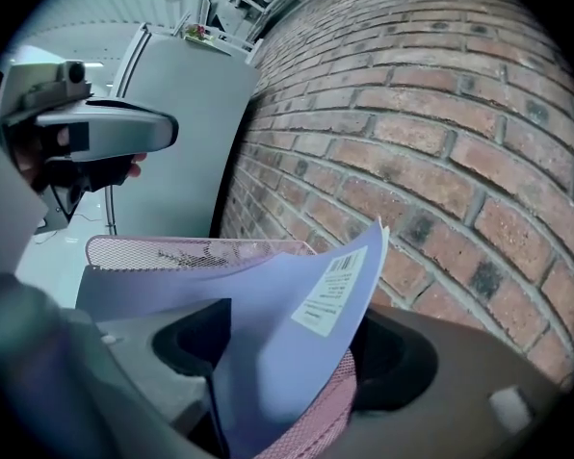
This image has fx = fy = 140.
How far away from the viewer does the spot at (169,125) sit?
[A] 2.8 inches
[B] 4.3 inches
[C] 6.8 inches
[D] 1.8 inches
A
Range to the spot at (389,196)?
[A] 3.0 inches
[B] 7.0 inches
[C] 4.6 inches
B
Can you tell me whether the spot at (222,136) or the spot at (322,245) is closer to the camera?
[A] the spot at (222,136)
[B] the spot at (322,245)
B
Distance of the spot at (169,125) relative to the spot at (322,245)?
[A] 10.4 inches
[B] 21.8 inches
A
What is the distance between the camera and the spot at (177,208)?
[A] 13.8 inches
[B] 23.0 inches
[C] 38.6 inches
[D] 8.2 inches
B
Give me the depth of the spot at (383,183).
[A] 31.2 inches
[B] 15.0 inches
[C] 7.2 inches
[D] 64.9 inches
C
